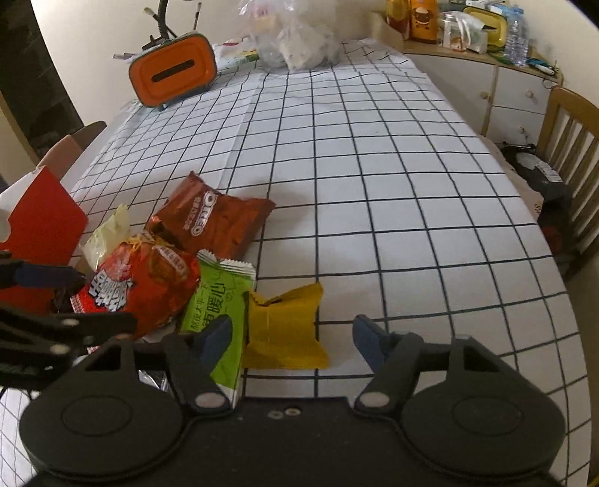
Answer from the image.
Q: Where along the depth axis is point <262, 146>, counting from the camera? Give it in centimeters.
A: ~33.6 centimeters.
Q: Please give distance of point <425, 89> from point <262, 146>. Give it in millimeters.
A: ~315 millimeters.
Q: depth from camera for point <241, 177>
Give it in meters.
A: ~0.303 meters.
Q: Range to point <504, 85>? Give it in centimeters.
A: ~51.3 centimeters.
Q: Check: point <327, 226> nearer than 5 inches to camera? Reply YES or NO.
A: NO.
